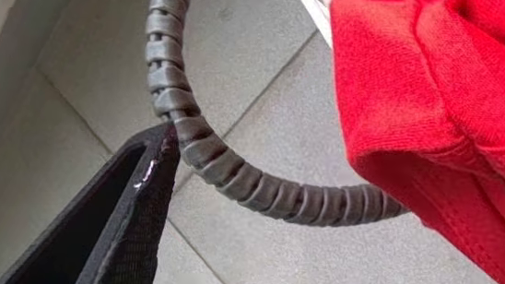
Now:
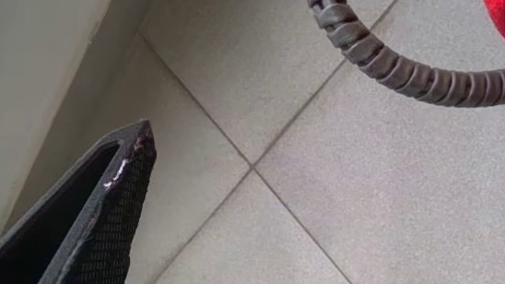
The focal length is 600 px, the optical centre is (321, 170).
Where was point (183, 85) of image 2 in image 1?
[86, 122]
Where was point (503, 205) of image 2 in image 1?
[416, 253]
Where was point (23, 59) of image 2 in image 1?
out of view
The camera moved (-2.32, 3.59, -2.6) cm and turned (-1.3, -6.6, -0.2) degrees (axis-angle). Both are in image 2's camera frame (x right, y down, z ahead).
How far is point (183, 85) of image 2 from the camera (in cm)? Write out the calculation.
Match in image 1: (86, 122)
Lens distortion: small
With the camera's turn undone = (86, 122) rotated by (1.3, 6.6, 0.2) degrees = (162, 110)
Disparity in y = 110 − 85 = 25 px
Pixels from centre = 110 − 170 = -60 px
Depth = (focal length × move down − pixels from centre × move ahead) ÷ disparity = (600 × 3.59 − (-60) × (-2.6)) ÷ 25 = (2154 − 156) ÷ 25 = 1998 ÷ 25 = 79.9 cm
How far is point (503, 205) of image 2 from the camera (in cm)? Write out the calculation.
Match in image 1: (416, 253)
Lens distortion: small
With the camera's turn undone = (416, 253) rotated by (1.3, 6.6, 0.2) degrees = (488, 242)
Disparity in y = 242 − 205 = 37 px
Pixels from centre = 242 − 170 = 72 px
Depth = (focal length × move down − pixels from centre × move ahead) ÷ disparity = (600 × 3.59 − 72 × (-2.6)) ÷ 37 = (2154 − (-187.2)) ÷ 37 = 2341.2 ÷ 37 = 63.3 cm
